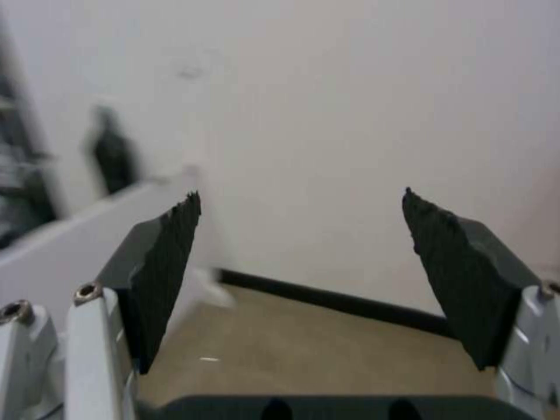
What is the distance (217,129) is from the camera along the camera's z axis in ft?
3.321

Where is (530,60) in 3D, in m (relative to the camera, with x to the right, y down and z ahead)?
(0.485, -0.220, 0.548)

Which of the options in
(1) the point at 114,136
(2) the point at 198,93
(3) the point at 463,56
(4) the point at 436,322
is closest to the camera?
(3) the point at 463,56

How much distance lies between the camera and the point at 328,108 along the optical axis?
0.780 meters

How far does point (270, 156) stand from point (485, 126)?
57.5 cm

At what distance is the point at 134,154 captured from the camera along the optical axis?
4.309 feet

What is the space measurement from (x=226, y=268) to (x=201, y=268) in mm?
122

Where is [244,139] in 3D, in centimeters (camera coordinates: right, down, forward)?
(-12.2, -18.5, 96.2)

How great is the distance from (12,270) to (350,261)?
2.823 ft

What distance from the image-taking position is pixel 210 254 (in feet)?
3.912

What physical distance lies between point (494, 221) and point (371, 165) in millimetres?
301

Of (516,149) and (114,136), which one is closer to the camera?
(516,149)

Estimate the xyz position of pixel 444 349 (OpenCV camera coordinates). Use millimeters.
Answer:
(456, 287, 784)

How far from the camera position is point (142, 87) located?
114.9cm

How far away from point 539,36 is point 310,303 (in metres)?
0.799

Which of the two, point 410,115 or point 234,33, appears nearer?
point 410,115

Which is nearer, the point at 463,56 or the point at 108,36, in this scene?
the point at 463,56

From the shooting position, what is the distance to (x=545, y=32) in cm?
52.6

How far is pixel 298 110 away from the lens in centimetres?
82.8

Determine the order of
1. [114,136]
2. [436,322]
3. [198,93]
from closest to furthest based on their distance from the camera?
[436,322] < [198,93] < [114,136]

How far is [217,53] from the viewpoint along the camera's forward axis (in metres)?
0.913

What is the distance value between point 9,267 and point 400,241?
0.950m

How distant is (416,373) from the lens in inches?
29.23
